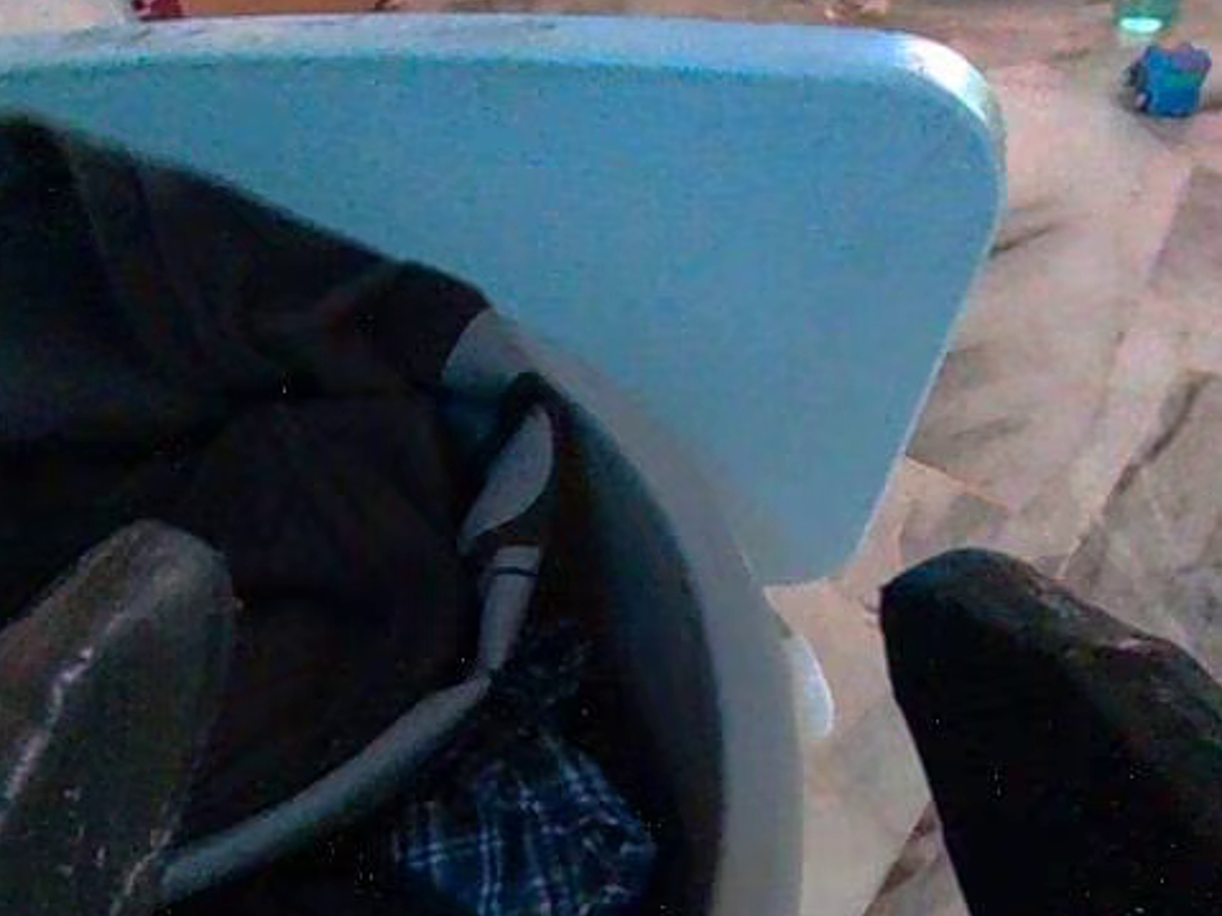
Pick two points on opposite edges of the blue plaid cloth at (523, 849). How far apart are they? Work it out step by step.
True size ≈ 4.9 cm
Opposite edges: (468, 912), (599, 765)
Size in the image = √((599 − 468)² + (912 − 765)²) = 197 px
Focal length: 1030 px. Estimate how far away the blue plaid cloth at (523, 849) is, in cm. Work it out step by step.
Depth = focal length × true size ÷ size in the image = 1030 × 4.9 ÷ 197 = 25.6 cm
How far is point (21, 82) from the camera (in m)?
0.344
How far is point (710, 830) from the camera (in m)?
0.190
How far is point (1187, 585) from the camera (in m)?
0.849
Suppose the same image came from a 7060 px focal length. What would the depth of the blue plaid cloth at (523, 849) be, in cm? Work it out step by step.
Depth = focal length × true size ÷ size in the image = 7060 × 4.9 ÷ 197 = 175.6 cm
